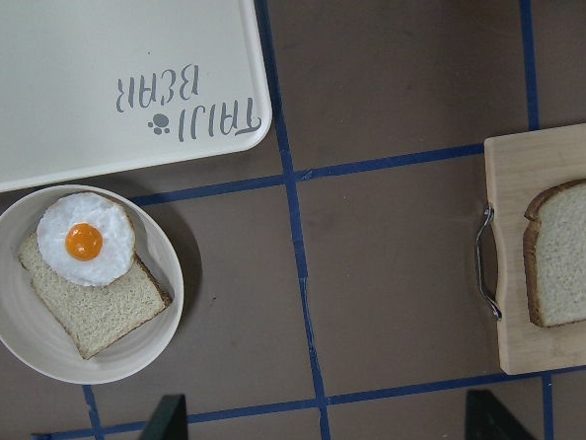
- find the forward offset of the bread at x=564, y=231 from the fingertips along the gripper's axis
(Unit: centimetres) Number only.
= 27.2
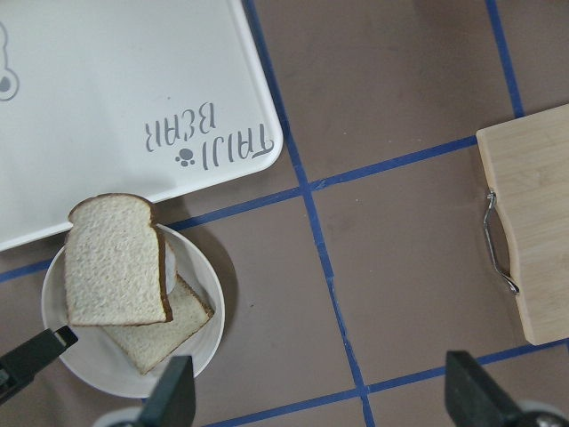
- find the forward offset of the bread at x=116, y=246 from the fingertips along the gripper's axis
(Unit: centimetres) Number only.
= 25.6
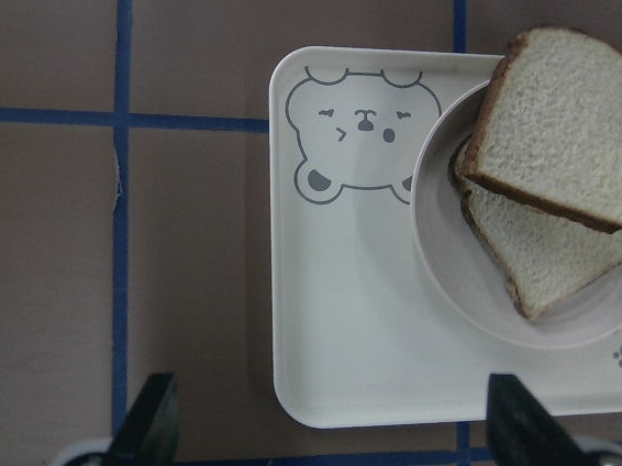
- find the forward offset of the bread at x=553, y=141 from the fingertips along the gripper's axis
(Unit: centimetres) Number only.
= 16.6
